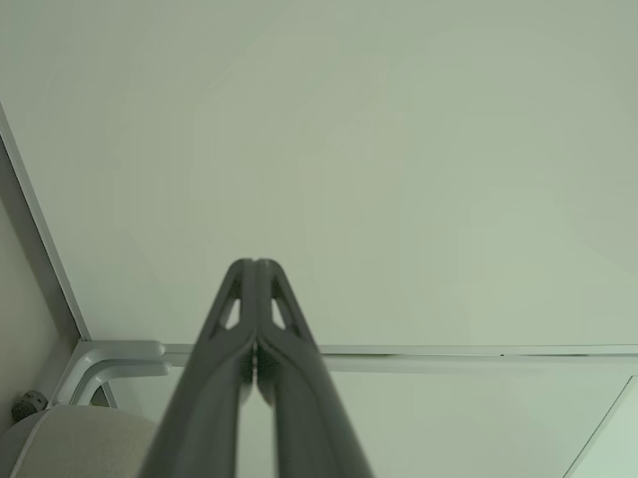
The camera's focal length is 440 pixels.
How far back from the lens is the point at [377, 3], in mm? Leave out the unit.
550
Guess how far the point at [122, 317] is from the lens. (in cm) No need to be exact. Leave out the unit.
83
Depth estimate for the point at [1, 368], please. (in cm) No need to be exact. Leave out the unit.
68
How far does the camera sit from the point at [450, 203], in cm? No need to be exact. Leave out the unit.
71
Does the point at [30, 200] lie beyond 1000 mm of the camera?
Nope
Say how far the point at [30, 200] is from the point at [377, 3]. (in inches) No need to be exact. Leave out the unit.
24
